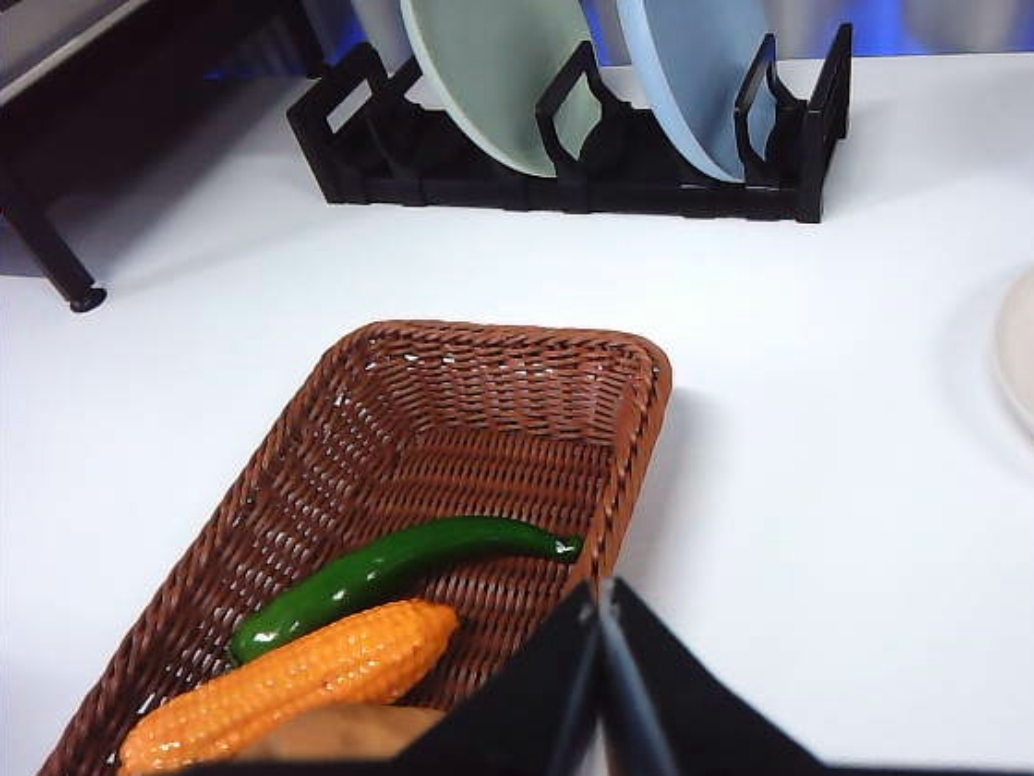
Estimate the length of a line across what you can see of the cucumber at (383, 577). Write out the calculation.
Actual size ≈ 13.6 cm
Edges: (242, 621), (541, 528)
Size in pixels = sqrt((541 - 242)^2 + (621 - 528)^2) = 313 px
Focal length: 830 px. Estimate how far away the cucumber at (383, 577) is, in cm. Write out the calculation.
Distance from the camera = focal length * actual size / size in pixels = 830 * 13.6 / 313 = 36.1 cm
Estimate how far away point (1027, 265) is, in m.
0.502
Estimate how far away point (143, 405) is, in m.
0.551
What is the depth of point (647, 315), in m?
0.532
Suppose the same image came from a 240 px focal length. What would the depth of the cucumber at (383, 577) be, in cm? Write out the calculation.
Distance from the camera = focal length * actual size / size in pixels = 240 * 13.6 / 313 = 10.4 cm
